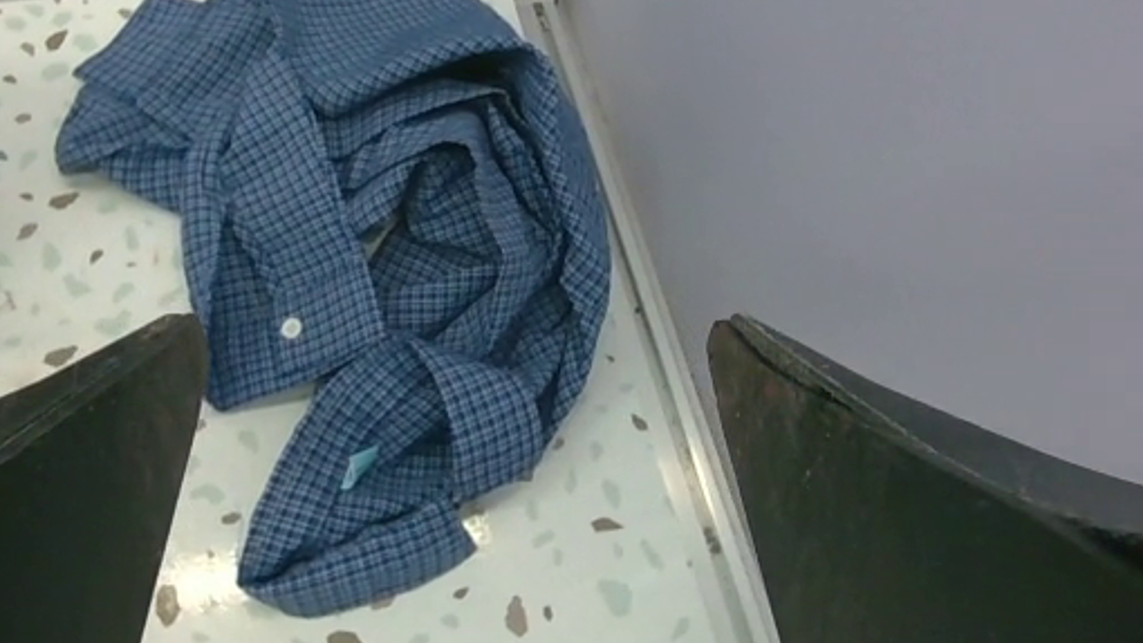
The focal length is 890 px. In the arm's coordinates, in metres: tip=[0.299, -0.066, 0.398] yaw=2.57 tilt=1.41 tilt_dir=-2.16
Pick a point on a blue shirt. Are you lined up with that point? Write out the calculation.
Blue shirt: pixel (400, 213)
Going straight down, the gripper lands at: (396, 619)
Gap right in the image ≈ -0.008 m
Gap up in the image ≈ 0.236 m
Image right, in the arm's axes = (cos(yaw), sin(yaw)) = (cos(2.57), sin(2.57)) = (-0.841, 0.541)
Image up, in the arm's axes = (-sin(yaw), cos(yaw)) = (-0.541, -0.841)
Move = gap right × image right + gap up × image up = -0.008 × (-0.841, 0.541) + 0.236 × (-0.541, -0.841) = (-0.121, -0.203) m
New position = tip + move = (0.299, -0.066) + (-0.121, -0.203) = (0.178, -0.269) m
Distance to move = √((-0.121)² + (-0.203)²) = 0.236 m
Lined up (within 0.02 m)? 0.236 ≥ 0.02, so no
